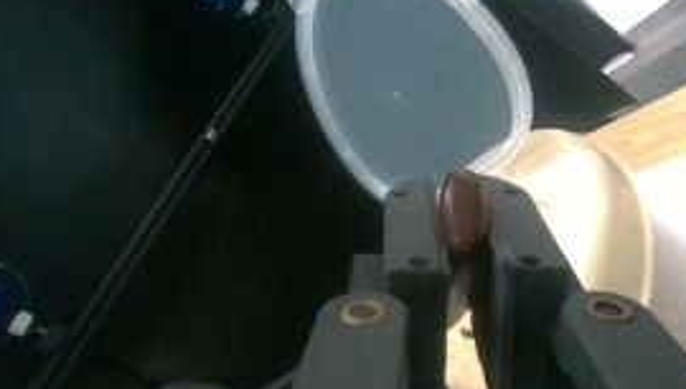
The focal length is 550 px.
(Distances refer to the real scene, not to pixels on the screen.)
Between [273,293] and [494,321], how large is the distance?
131.0 centimetres

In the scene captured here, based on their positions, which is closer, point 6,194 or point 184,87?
point 6,194

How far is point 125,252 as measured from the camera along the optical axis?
123.4 centimetres

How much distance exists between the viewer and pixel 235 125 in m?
1.401

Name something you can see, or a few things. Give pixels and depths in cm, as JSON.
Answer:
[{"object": "lid", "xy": [412, 62], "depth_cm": 25.8}]

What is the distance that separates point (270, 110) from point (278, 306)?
49.5cm

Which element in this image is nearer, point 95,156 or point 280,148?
point 95,156

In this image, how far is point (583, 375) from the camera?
6.3cm

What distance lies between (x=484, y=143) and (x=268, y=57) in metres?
1.270

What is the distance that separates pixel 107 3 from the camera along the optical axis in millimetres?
1373

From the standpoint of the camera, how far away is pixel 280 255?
4.543 ft

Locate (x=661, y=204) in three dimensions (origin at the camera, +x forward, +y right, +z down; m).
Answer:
(0.370, 0.227, 0.007)

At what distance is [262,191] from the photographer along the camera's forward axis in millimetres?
1398

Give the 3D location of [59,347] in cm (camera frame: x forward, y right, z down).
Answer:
(115.2, -55.6, 30.2)

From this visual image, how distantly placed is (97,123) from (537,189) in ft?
4.127

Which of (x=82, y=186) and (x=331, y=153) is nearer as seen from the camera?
(x=82, y=186)

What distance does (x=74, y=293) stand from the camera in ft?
3.932

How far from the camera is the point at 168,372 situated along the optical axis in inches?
49.11
